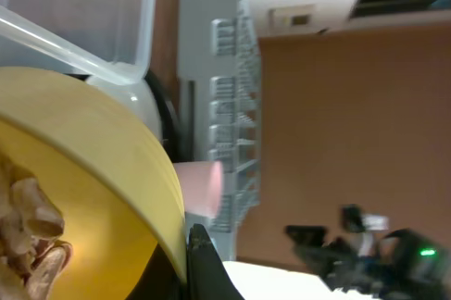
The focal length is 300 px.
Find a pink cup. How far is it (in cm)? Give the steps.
Position in the image: (200, 174)
Endpoints: (198, 162), (200, 214)
Size in the image = √((200 - 198)² + (214 - 162)²) = 52 px
Real size ≈ 6.8 cm
Distance = focal length × real size / size in the image = 300 × 6.8 / 52 = 39.2 cm
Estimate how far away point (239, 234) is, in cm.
106.8
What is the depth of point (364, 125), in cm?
94.2
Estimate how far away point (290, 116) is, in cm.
101.4
